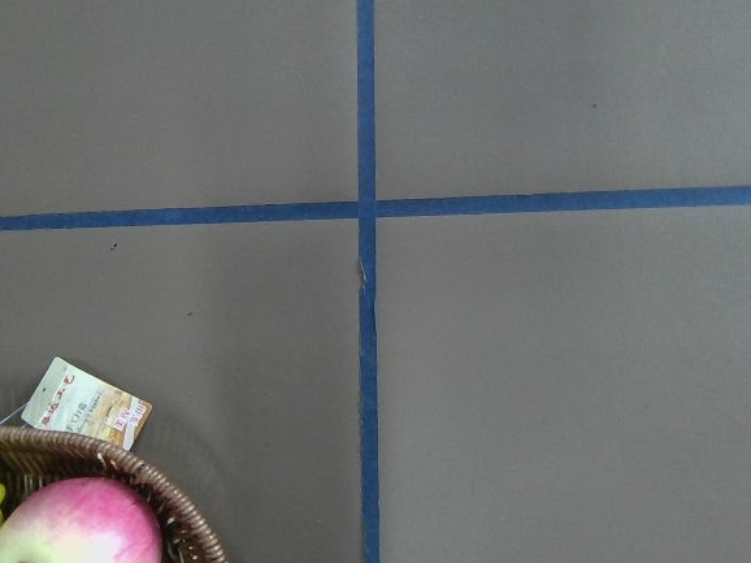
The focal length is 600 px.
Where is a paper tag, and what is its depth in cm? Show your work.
Location: (73, 402)
Endpoints: (38, 388), (136, 437)
Size in the image = sqrt((136 - 38)**2 + (437 - 388)**2) = 110 px
True size ~ 7.0 cm
Depth = focal length * true size / size in the image = 600 * 7.0 / 110 = 38.2 cm
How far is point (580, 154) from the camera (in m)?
0.33
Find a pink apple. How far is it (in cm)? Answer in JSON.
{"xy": [85, 533], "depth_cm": 29.7}
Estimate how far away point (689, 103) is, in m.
0.32
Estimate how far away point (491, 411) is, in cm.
33.9
